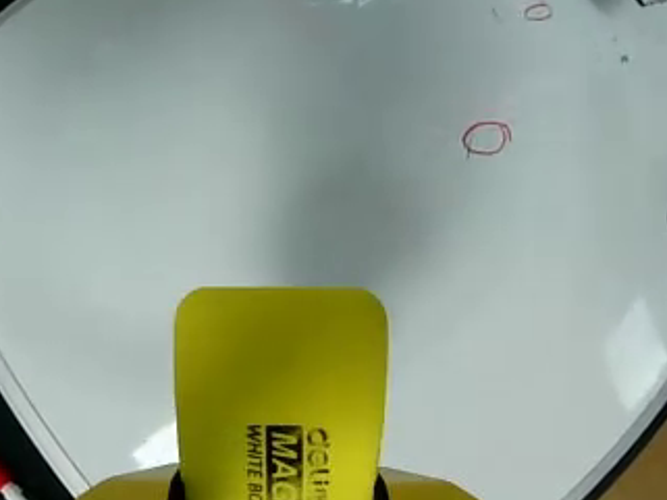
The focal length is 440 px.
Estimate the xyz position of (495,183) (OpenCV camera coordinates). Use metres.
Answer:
(0.109, -0.045, 0.277)

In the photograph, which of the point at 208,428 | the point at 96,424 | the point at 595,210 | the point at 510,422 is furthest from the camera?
the point at 595,210

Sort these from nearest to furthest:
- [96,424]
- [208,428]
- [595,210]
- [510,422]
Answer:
[208,428]
[96,424]
[510,422]
[595,210]

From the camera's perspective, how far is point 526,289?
273 millimetres

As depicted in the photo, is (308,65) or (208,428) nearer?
(208,428)

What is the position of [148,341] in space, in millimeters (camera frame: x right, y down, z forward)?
(-108, 53, 237)

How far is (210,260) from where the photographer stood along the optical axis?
247 millimetres

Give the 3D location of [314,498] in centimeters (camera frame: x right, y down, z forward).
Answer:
(-0.3, 5.6, 8.8)

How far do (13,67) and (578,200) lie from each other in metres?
0.428

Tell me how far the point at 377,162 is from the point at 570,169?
5.94 inches

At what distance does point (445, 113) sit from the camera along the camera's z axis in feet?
0.909

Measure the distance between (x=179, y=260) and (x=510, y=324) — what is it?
212 millimetres

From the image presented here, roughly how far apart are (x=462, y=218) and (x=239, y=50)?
179mm

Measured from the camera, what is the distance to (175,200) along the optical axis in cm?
24.8

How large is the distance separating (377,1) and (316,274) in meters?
0.202

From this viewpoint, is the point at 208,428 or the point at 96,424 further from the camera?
the point at 96,424

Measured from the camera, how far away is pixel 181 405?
0.088 m

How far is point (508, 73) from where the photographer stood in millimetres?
288

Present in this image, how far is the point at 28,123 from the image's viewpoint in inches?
9.40

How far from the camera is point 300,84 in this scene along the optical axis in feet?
0.871

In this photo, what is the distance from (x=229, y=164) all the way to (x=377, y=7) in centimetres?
15.8

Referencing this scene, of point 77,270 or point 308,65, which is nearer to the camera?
point 77,270

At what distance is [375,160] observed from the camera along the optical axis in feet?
0.874
